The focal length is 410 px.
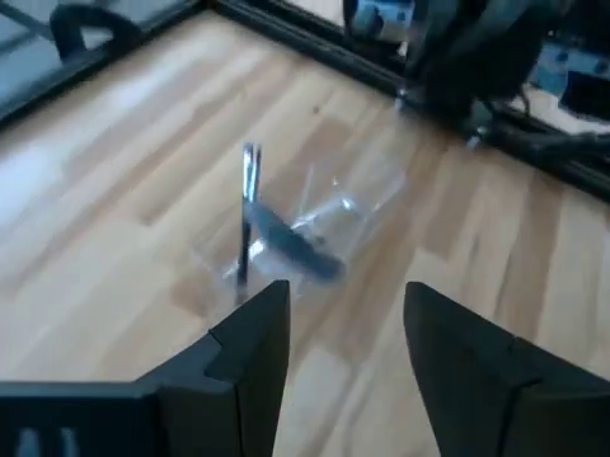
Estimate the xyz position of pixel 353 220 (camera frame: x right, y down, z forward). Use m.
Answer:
(0.050, -0.008, 0.415)

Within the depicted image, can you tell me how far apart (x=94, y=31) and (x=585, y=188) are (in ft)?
2.049

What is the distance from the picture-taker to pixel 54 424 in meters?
0.035

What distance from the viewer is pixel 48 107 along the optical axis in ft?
1.427

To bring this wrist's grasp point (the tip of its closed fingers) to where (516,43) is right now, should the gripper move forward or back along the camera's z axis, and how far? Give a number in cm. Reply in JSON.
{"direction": "forward", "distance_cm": 11.5}

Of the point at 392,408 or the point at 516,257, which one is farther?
the point at 516,257

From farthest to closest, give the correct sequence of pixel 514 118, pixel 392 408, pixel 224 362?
pixel 514 118
pixel 392 408
pixel 224 362

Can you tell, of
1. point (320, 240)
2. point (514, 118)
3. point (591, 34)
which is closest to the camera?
point (591, 34)

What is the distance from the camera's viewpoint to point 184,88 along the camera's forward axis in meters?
0.486

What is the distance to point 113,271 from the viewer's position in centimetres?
34.3

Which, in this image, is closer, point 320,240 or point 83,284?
point 83,284

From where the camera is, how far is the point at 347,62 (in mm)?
547

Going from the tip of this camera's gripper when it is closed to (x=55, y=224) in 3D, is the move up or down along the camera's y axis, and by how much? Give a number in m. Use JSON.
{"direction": "up", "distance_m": 0.024}

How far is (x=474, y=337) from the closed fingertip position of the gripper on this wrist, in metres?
0.040

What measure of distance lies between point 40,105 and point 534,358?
506 millimetres

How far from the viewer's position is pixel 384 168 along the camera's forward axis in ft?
1.528

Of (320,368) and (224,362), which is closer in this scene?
(224,362)

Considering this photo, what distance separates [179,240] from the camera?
0.370 m

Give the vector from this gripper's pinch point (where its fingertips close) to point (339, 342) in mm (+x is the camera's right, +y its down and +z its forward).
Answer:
(16, 74, 230)

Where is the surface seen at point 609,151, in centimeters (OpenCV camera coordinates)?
(34.2, -8.6, 44.8)

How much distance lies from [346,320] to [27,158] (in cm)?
33.4

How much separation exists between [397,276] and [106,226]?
0.267 meters

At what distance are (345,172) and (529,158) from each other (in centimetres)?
24.5

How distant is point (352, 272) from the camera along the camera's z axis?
1.245 ft

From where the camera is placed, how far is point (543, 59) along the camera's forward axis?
0.234m

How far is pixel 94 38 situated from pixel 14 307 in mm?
338

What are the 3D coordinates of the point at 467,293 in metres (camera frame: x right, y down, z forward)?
(0.155, 0.062, 0.387)
